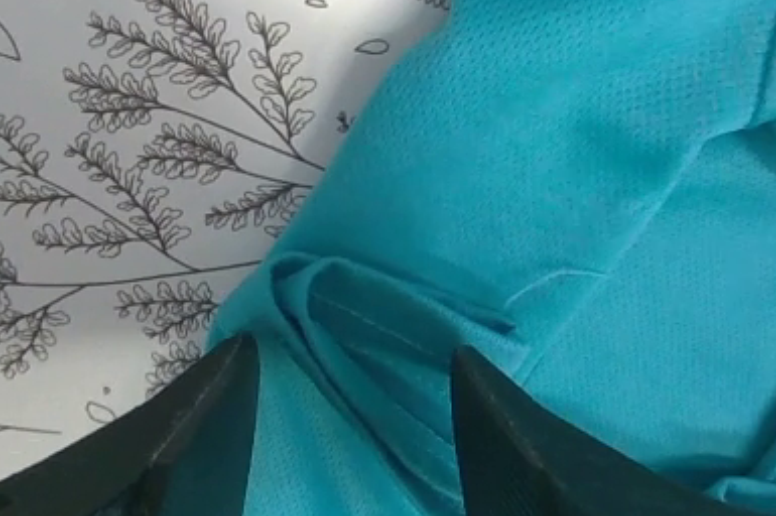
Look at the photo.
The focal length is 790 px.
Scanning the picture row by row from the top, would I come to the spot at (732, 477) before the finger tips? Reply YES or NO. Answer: NO
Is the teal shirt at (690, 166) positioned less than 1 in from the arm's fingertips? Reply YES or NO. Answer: NO
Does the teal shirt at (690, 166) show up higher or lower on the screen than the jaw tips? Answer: higher
